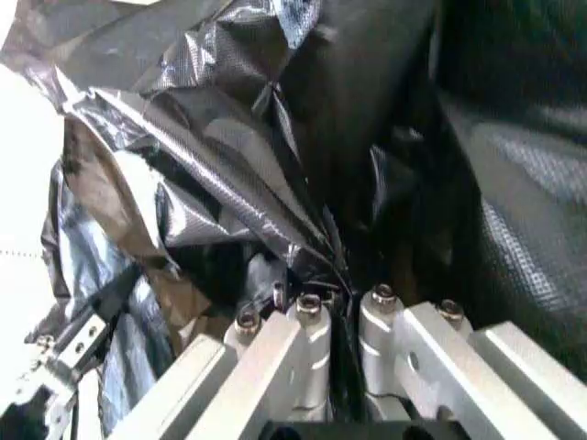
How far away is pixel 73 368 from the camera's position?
17.4cm

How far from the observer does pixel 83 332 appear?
184mm

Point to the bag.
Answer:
(229,156)

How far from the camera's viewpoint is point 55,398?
6.60 inches
